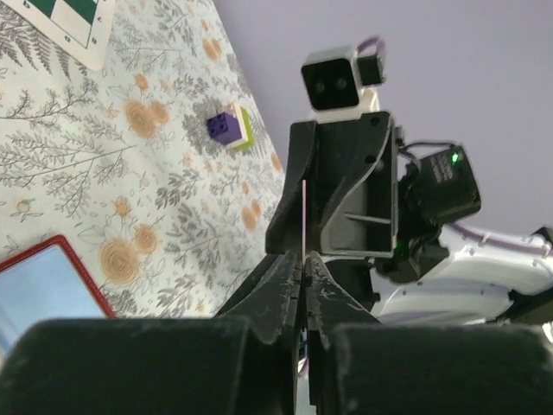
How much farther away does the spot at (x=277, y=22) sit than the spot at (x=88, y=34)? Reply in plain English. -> 33.3 centimeters, approximately.
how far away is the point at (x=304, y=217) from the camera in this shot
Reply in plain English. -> Around 21.3 centimeters.
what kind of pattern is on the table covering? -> flowers and leafy sprigs
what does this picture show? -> a tilted wrist-camera view of a table with a floral cover, a few objects on it, and a black and white robot arm off to the right.
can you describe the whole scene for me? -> a table with a patterned cover holds a green and white checkered item, a small purple and yellow-green blocky object, and a pale blue thing with a red border. a black and white robot arm with a small green light is on the right, and dark gripper fingers reach in from the bottom. behind it all is a plain greyish-purple background.
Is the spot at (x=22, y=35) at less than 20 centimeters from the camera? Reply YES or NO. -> NO.
